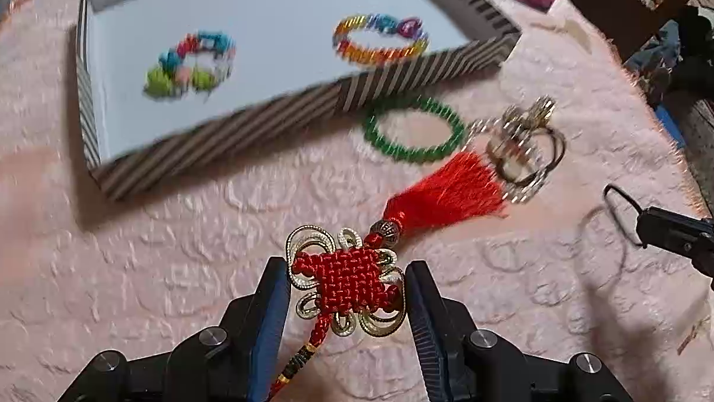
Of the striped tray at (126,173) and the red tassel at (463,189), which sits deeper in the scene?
red tassel
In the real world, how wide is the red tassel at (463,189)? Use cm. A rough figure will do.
3
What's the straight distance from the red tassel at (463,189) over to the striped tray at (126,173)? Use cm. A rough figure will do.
19
